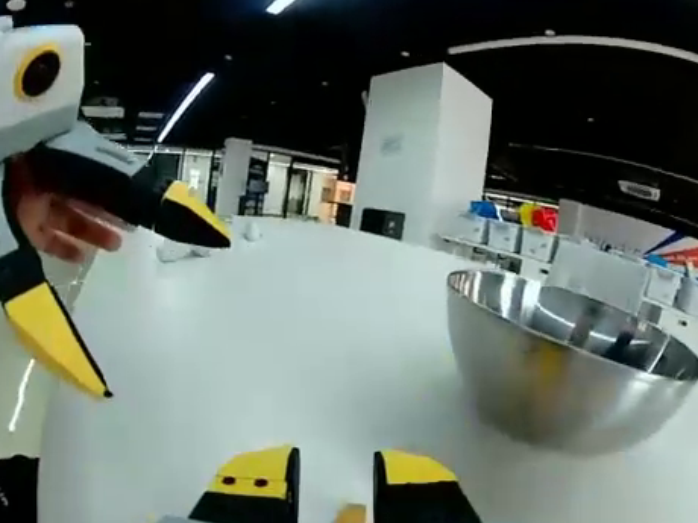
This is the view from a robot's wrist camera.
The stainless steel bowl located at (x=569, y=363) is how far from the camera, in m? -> 0.103
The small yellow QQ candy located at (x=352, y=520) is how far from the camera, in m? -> 0.104
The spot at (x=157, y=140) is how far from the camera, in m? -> 6.155
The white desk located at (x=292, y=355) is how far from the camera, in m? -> 0.251
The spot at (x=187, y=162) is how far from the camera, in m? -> 6.656
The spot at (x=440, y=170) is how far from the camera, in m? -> 2.877
